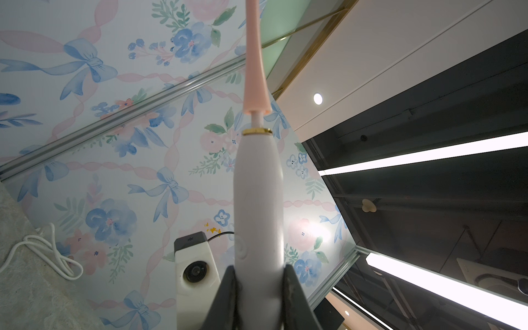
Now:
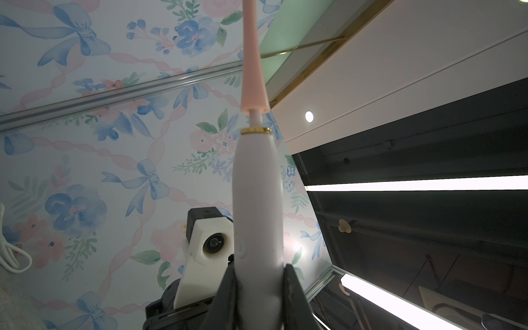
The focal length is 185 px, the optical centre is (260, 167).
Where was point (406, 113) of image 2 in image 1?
[423, 77]
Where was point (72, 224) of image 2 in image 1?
[110, 234]
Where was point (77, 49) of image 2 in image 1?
[89, 78]
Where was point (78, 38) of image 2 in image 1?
[89, 68]
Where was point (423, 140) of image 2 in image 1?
[447, 103]
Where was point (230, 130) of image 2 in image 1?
[237, 127]
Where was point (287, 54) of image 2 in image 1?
[287, 39]
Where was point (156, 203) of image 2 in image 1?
[179, 207]
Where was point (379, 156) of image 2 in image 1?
[399, 128]
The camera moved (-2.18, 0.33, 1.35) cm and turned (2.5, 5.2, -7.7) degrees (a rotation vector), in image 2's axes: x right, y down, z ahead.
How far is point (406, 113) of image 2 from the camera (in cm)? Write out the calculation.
Match in image 1: (423, 77)
Lens distortion: small
With the camera's turn undone = (423, 77) rotated by (-2.5, -5.2, 7.7) degrees = (402, 112)
Parallax in x = 402 − 406 = -4 px, too small to triangulate
Depth by eye ≈ 134.4 cm
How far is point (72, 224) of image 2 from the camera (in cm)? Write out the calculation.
Match in image 1: (110, 234)
Lens distortion: small
With the camera's turn undone = (110, 234) rotated by (-2.5, -5.2, 7.7) degrees = (68, 225)
Parallax in x = 68 − 72 = -4 px, too small to triangulate
Depth by eye ≈ 55.3 cm
